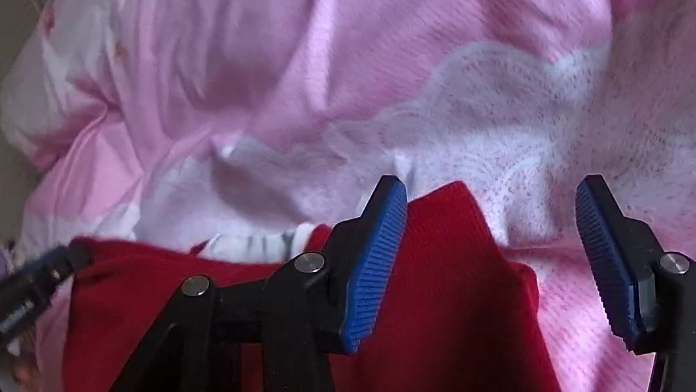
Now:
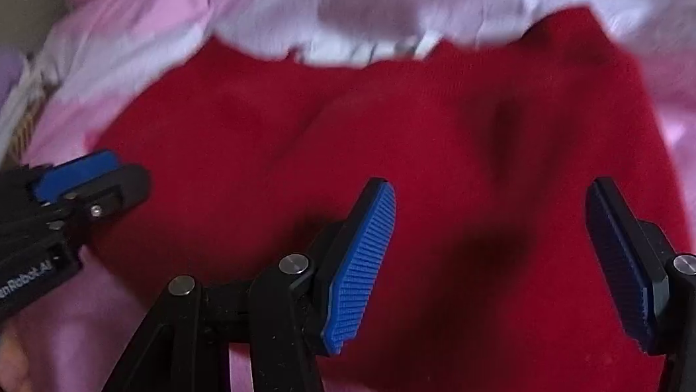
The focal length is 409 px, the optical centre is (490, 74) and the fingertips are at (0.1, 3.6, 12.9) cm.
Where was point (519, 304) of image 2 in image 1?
out of view
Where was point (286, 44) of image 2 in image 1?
[192, 236]
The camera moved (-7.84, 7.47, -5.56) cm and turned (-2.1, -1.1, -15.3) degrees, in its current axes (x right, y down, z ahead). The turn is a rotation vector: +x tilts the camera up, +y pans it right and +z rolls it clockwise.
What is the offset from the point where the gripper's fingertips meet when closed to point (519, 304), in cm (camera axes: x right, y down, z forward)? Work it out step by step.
Match in image 1: out of view, so can't triangulate
Estimated depth ≈ 12.3 cm
Right of the camera ≈ 1.0 cm
Down from the camera ≈ 7.8 cm
Offset = (right, down, depth) - fingertips = (1.0, 7.8, 12.3) - (0.1, 3.6, 12.9) = (0.9, 4.2, -0.6) cm
Between the fingers? no
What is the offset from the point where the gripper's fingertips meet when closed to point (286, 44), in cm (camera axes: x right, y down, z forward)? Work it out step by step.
Match in image 1: (192, 236)
Lens distortion: too large to triangulate
Estimated depth ≈ 28.6 cm
Right of the camera ≈ -15.6 cm
Down from the camera ≈ -2.4 cm
Offset = (right, down, depth) - fingertips = (-15.6, -2.4, 28.6) - (0.1, 3.6, 12.9) = (-15.7, -6.0, 15.7) cm
Between the fingers? no
